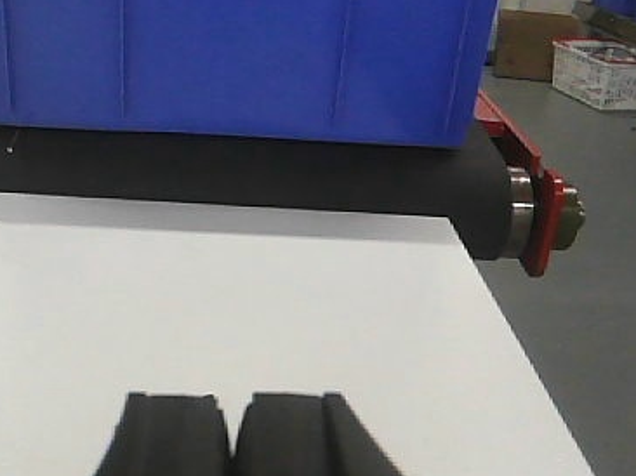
farther target (pixel x=343, y=402, pixel x=464, y=468) ... pixel x=464, y=468
pixel x=331, y=284/pixel x=631, y=266 farther from lens ... pixel x=631, y=266
pixel x=209, y=84 depth value ... 75.5cm
range to pixel x=108, y=190 ... 73.8cm
pixel x=612, y=303 z-depth ... 227.8cm
